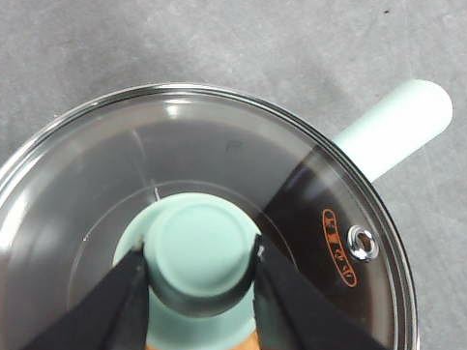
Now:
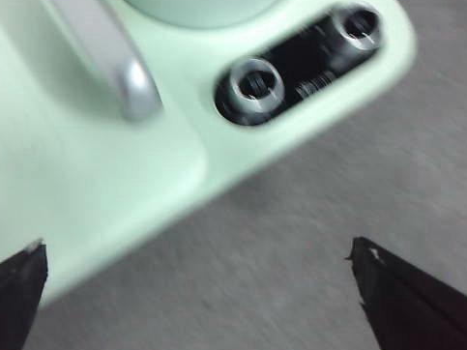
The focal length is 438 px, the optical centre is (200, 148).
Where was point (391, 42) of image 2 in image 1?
out of view
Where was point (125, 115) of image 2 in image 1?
out of view
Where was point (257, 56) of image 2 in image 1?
out of view
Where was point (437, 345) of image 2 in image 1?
on the gripper
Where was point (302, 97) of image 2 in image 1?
out of view
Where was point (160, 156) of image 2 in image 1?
out of view
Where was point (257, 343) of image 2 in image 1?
out of view
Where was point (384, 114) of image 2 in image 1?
out of view
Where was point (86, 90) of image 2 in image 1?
out of view
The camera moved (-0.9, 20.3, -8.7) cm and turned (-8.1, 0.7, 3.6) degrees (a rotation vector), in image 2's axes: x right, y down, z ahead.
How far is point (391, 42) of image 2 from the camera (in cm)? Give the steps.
In image 1: out of view, so can't triangulate
Depth by eye ≈ 31.8 cm
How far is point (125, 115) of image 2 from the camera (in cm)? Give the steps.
In image 1: out of view, so can't triangulate
Depth by eye ≈ 25.0 cm
